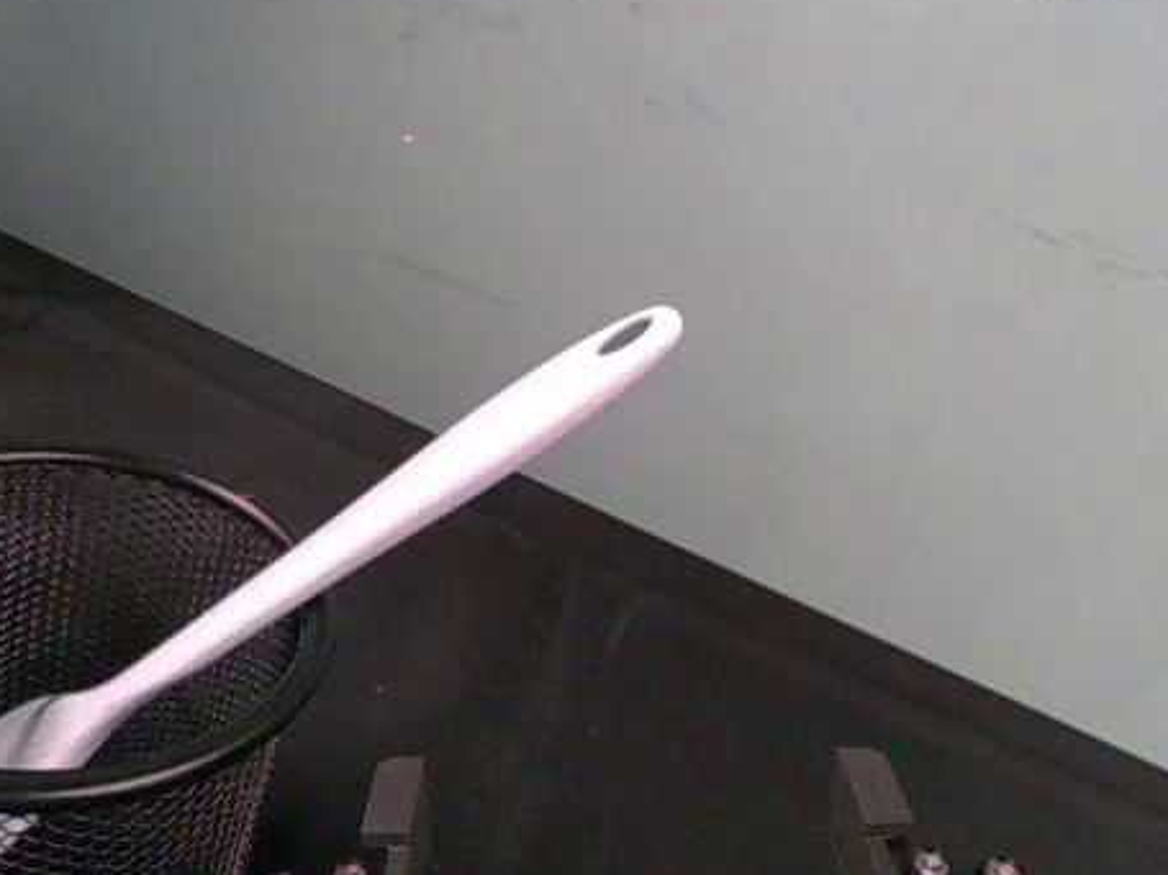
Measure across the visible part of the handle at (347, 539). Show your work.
Actual size ≈ 13.0 cm
Edges: (104, 706), (678, 314)
Size in pixels = √((678 - 104)² + (706 - 314)²) = 695 px
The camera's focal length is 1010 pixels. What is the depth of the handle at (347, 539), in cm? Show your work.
Depth = focal length · actual size / size in pixels = 1010 · 13.0 / 695 = 18.9 cm
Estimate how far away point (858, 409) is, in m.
0.714
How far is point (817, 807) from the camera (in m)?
0.335
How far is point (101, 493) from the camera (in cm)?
21.1
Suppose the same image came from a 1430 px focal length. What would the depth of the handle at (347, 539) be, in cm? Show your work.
Depth = focal length · actual size / size in pixels = 1430 · 13.0 / 695 = 26.7 cm
